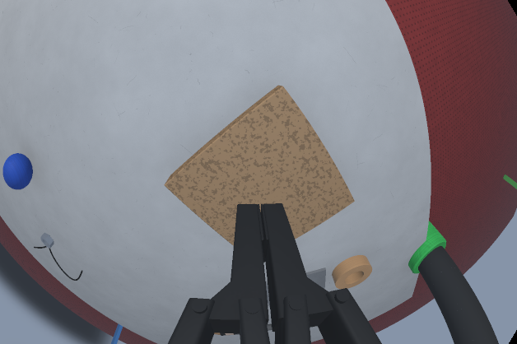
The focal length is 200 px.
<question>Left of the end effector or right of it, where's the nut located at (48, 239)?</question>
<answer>Left.</answer>
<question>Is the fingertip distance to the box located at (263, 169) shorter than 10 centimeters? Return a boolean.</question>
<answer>True</answer>
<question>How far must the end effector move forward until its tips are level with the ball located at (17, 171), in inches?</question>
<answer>2.0 inches.</answer>
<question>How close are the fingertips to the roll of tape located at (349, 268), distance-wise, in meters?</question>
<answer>0.215 meters.</answer>
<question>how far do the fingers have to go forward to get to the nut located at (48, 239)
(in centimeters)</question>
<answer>7.4 centimeters.</answer>
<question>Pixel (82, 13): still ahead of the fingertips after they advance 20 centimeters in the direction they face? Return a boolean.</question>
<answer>False</answer>
